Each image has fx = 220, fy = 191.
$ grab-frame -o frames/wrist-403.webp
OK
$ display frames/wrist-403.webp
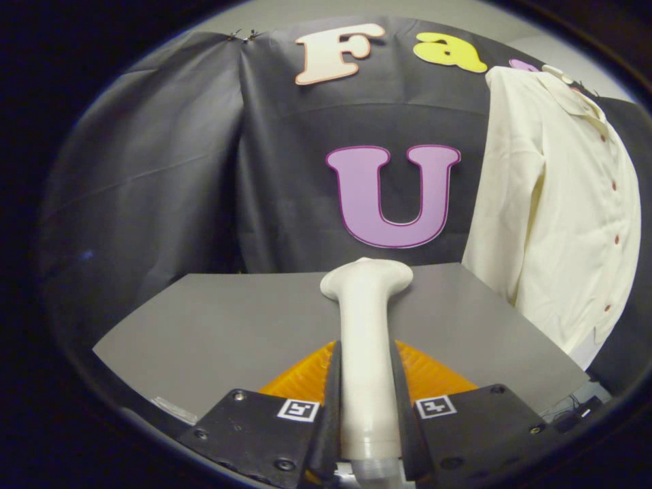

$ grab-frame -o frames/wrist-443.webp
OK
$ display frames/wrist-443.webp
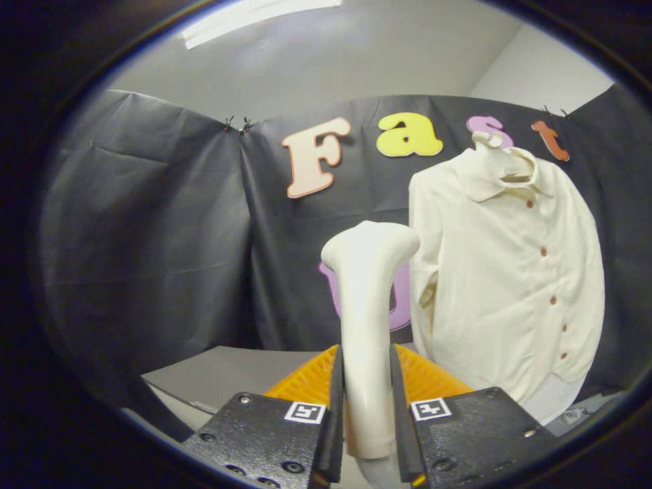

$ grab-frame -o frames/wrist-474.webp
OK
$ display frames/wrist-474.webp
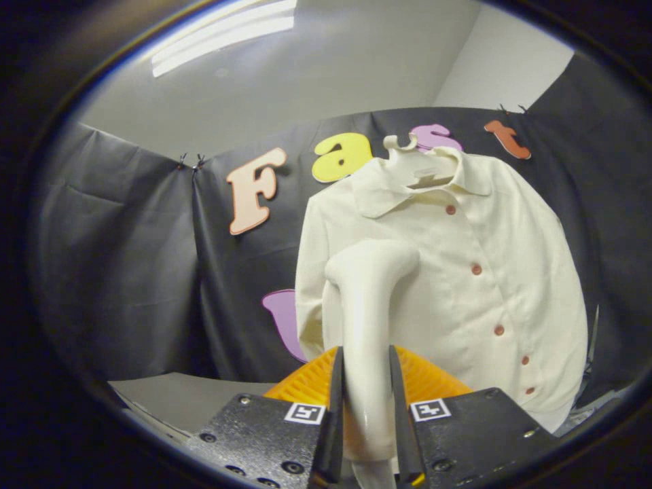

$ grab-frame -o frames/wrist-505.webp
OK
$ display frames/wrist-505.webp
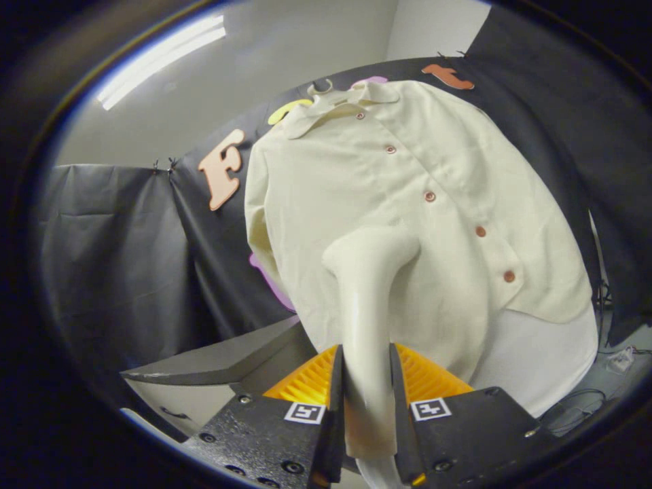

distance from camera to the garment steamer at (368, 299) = 14.7 cm.
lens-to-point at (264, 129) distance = 77.4 cm.
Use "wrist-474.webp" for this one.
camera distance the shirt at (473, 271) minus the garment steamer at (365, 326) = 10.6 cm.
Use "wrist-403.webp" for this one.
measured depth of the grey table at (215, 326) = 22.8 cm.
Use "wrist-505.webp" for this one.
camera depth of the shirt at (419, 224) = 24.4 cm.
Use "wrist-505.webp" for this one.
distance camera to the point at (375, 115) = 30.1 cm.
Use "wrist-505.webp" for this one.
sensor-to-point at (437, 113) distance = 27.6 cm.
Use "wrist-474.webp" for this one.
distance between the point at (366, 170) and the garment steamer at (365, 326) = 28.9 cm.
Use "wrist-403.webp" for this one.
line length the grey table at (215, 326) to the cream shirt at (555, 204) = 42.2 cm.
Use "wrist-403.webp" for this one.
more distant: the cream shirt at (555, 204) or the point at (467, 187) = The point at (467, 187).
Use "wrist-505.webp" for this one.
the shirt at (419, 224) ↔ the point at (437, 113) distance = 23.9 cm.
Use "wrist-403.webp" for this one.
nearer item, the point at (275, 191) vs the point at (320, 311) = The point at (320, 311).
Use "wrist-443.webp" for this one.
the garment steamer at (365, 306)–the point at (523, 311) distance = 29.8 cm.
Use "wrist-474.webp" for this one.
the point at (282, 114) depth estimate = 180.6 cm.
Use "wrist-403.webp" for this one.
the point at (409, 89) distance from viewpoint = 40.2 cm.
